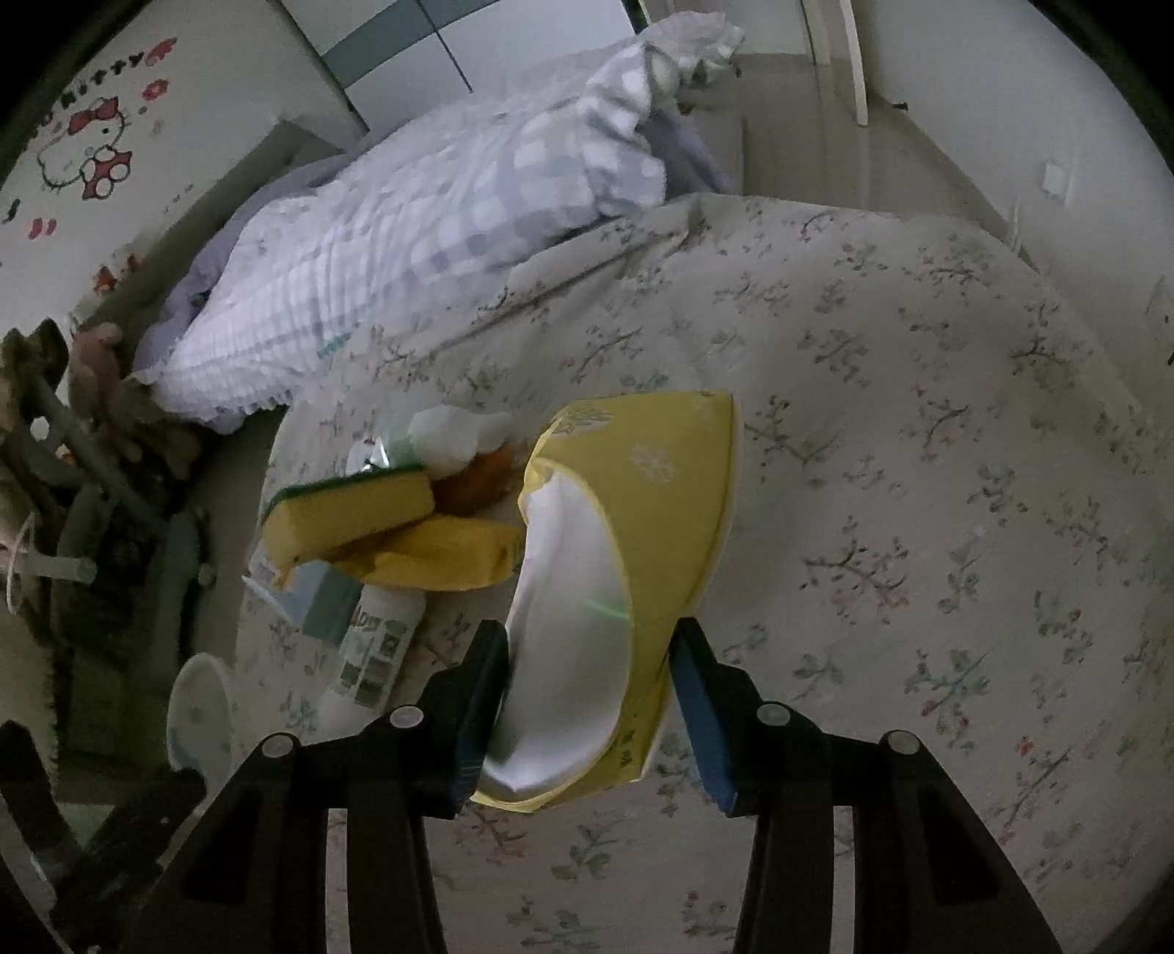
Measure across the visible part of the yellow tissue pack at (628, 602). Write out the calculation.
Real size: about 4.1 cm
Endpoints: (517, 586), (691, 612)
Apparent size = sqrt((691 - 517)^2 + (612 - 586)^2) = 176 px
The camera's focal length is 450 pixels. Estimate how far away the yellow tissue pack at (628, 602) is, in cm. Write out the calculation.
Depth = focal length * real size / apparent size = 450 * 4.1 / 176 = 10.5 cm
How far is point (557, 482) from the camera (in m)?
0.103
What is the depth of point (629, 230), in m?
0.261
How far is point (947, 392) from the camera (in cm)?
19.3
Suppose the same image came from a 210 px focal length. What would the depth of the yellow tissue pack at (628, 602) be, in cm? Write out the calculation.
Depth = focal length * real size / apparent size = 210 * 4.1 / 176 = 4.9 cm
